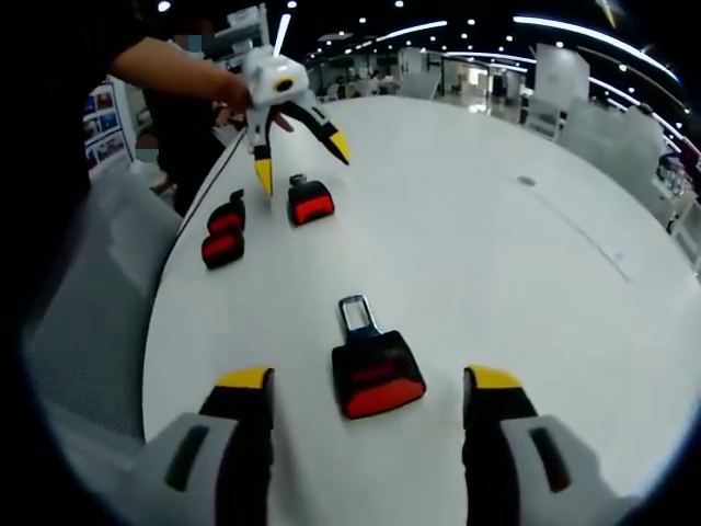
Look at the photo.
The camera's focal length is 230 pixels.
Operator: From where this photo was taken, how far away is the spot at pixel 377,118 in centimetres? Answer in a sentence.
Robot: The camera is 67.8 cm from the spot at pixel 377,118.
Operator: From where this photo was taken, how far away is the spot at pixel 291,157 in centimetres? Answer in a sentence.
Robot: The camera is 46.4 cm from the spot at pixel 291,157.
Operator: From where this photo was taken, how far away is the spot at pixel 219,182 in centimetres? Answer in a sentence.
Robot: The camera is 44.6 cm from the spot at pixel 219,182.
Operator: From where this photo was taken, how far away is the spot at pixel 336,419 in centimetres? Answer in a sentence.
Robot: The camera is 12.4 cm from the spot at pixel 336,419.
Operator: From where this photo was taken, how far away is the spot at pixel 227,219 in centimetres? Answer in a sentence.
Robot: The camera is 25.5 cm from the spot at pixel 227,219.
Operator: From where this photo was taken, how far away is the spot at pixel 336,334 in centimetres? Answer in a sentence.
Robot: The camera is 16.7 cm from the spot at pixel 336,334.
Operator: Given 71 cm, is the spot at pixel 428,189 nearer the camera than that? Yes or no?
Robot: yes
Operator: In the actual world, the spot at pixel 291,157 is how far from the spot at pixel 377,118 in centimetres? Tell me briefly.
Robot: About 40.5 cm apart.
